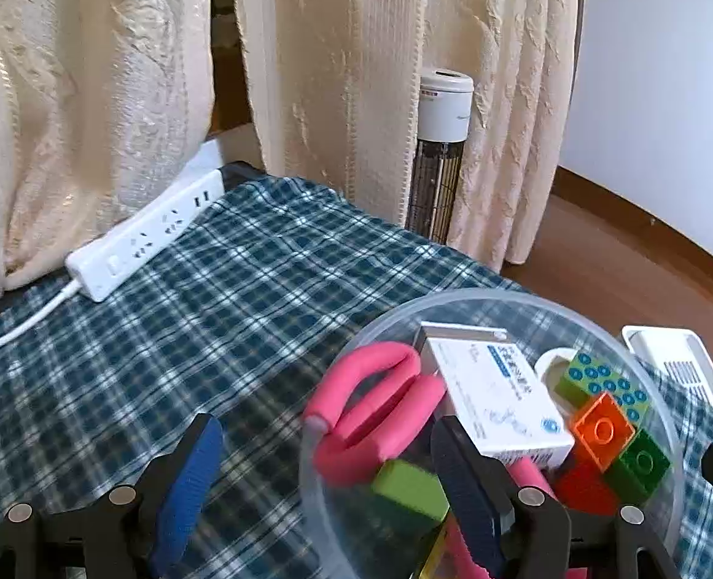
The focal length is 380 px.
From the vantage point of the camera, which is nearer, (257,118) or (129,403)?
(129,403)

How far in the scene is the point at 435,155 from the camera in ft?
1.786

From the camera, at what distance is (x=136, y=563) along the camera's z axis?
0.048 m

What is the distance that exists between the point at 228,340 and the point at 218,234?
14.1cm

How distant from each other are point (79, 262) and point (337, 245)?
0.739ft

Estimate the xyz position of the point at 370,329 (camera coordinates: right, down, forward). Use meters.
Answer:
(0.008, 0.022, 0.215)

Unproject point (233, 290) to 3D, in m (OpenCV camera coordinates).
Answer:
(-0.097, 0.000, 0.288)

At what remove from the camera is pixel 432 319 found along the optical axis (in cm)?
23.8

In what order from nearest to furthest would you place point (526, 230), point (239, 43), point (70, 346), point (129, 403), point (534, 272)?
1. point (129, 403)
2. point (70, 346)
3. point (239, 43)
4. point (526, 230)
5. point (534, 272)

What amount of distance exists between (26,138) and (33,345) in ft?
0.646

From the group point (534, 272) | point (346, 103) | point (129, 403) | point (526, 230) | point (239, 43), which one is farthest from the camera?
point (534, 272)

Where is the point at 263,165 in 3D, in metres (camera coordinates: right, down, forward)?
(-0.117, -0.162, 0.460)

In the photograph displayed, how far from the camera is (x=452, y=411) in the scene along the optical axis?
0.540ft

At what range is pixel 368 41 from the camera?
1.211ft

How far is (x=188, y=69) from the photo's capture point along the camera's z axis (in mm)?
255

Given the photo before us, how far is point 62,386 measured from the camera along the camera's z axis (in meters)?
0.209

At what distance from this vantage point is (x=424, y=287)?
294mm

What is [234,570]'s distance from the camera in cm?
13.9

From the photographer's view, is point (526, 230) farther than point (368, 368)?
Yes

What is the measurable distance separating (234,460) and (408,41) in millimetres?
438

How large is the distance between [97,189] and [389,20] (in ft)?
1.136

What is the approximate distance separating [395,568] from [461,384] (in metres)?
0.098

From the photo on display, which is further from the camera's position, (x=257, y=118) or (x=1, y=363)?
(x=257, y=118)
